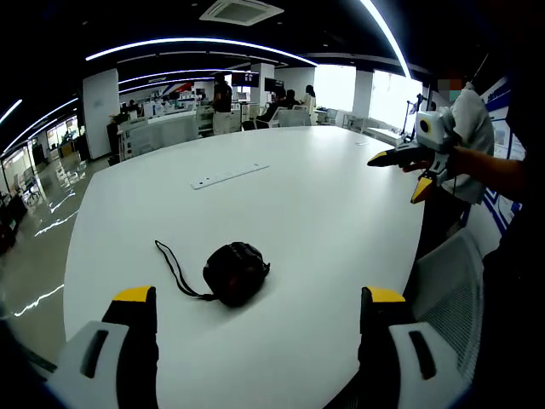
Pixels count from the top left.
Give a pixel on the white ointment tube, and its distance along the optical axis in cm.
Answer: not found
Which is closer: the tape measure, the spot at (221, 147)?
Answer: the tape measure
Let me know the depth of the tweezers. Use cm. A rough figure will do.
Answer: tweezers not visible
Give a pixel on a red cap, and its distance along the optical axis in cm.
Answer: red cap not visible
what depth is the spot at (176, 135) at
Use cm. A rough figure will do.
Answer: 95 centimetres
